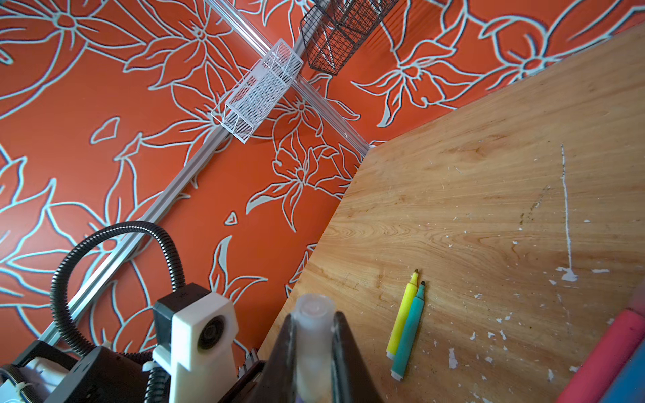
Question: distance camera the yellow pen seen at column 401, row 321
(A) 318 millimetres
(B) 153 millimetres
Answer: A

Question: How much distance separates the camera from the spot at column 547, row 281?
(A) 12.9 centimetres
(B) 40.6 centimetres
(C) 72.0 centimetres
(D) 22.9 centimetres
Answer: D

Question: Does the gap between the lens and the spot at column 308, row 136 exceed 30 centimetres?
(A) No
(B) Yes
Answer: B

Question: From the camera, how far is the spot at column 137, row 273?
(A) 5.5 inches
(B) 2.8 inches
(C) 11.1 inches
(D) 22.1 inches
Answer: D

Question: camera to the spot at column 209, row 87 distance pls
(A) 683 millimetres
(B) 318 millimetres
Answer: A

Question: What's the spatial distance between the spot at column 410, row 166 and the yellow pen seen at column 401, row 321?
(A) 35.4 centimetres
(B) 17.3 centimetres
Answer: A

